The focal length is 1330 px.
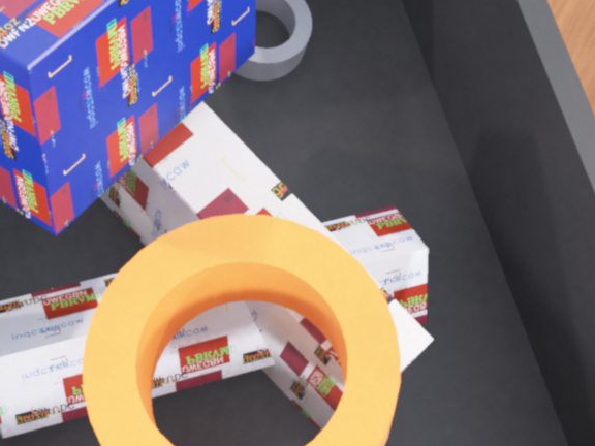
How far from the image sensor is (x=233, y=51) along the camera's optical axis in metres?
0.552

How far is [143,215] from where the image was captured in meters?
0.597

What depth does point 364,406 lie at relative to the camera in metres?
0.468

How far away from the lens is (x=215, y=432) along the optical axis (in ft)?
1.971

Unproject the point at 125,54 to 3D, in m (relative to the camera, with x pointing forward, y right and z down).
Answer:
(0.481, -0.062, -0.061)

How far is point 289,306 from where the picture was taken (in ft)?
1.728

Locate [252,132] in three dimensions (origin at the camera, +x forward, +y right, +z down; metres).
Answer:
(0.657, -0.022, -0.045)

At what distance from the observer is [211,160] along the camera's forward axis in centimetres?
55.1

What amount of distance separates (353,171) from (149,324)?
201mm

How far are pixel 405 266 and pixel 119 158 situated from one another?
146mm

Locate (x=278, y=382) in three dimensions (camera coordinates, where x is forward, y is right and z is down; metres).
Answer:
(0.608, -0.009, 0.073)

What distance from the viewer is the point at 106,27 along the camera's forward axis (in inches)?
18.18

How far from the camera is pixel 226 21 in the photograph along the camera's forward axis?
0.533 metres

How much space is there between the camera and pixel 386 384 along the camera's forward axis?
1.543ft
